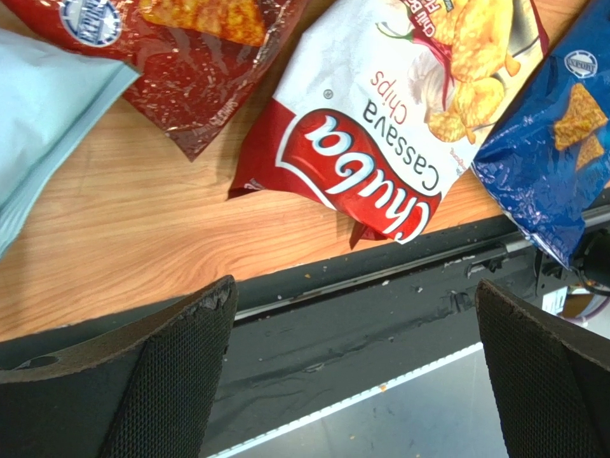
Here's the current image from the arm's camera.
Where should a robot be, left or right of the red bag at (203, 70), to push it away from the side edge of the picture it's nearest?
left
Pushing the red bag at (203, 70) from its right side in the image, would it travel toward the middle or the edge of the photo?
the edge
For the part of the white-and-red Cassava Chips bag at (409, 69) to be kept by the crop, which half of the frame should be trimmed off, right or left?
left
